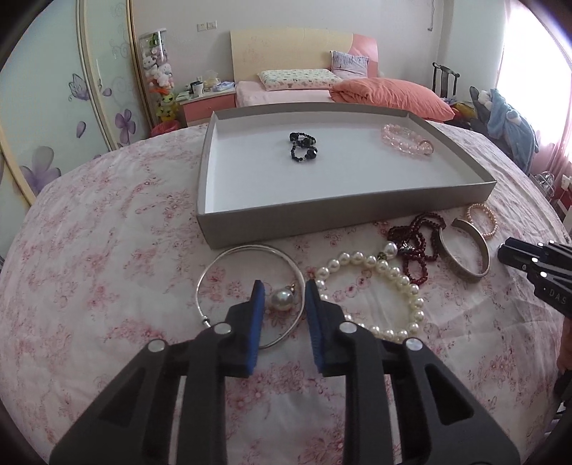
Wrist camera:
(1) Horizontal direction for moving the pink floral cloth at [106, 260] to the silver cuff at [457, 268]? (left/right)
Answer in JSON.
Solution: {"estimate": "right"}
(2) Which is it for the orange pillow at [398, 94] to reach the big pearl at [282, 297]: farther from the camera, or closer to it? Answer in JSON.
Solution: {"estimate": "closer"}
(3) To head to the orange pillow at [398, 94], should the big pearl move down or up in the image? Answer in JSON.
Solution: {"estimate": "up"}
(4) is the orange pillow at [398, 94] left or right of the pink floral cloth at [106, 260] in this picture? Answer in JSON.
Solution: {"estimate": "right"}
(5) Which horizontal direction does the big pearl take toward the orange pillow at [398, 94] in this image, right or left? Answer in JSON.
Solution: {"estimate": "right"}
